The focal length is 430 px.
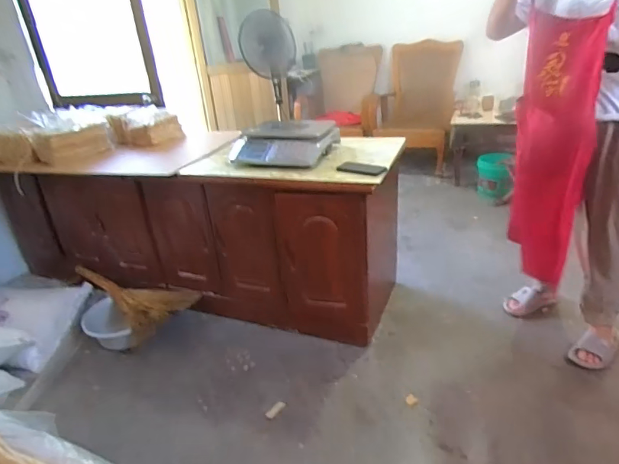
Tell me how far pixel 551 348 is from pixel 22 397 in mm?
1877

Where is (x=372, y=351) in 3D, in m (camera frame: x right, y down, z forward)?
(0.247, 0.468, 1.683)

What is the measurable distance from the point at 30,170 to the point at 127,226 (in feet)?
1.581

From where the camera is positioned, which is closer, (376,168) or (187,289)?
(376,168)

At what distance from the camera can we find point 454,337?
171.4 centimetres

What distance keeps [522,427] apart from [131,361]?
4.417 feet

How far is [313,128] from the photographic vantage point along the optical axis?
1.679 metres

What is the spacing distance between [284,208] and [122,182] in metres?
0.811

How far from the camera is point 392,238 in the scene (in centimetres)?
197.1

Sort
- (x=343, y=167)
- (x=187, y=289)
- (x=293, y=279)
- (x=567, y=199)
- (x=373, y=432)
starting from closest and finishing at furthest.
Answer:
(x=567, y=199), (x=373, y=432), (x=343, y=167), (x=293, y=279), (x=187, y=289)

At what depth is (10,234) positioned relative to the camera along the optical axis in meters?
2.115

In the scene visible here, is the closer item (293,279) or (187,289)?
(293,279)

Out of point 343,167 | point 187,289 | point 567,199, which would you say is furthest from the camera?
point 187,289

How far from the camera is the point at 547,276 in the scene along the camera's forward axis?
4.200 feet

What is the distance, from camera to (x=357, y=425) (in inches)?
54.35

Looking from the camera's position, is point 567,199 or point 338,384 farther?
point 338,384

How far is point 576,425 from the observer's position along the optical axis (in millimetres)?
1268

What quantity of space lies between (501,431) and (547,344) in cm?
48.6

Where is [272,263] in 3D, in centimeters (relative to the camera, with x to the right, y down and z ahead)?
(-14.8, 12.4, 171.8)

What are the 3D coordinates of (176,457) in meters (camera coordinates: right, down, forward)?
(-0.410, 0.691, 1.317)

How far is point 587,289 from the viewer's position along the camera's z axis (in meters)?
1.518

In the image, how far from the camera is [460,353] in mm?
1627

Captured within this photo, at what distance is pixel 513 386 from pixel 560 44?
3.538 ft
